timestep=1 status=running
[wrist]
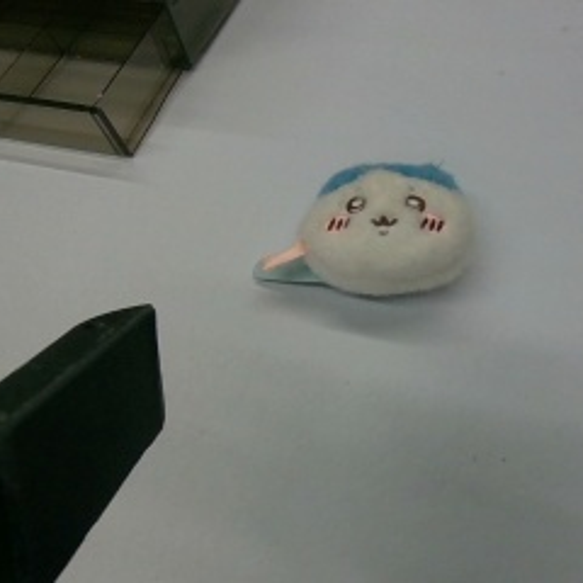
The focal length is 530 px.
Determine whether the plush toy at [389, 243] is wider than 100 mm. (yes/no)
no
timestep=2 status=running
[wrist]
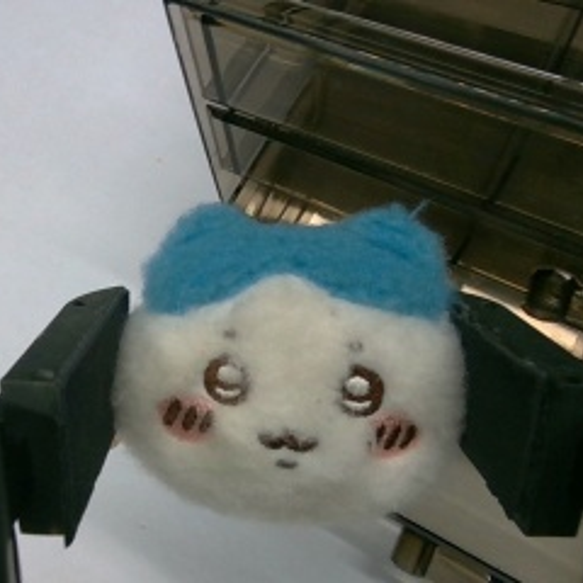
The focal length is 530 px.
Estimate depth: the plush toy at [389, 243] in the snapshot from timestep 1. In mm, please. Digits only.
178
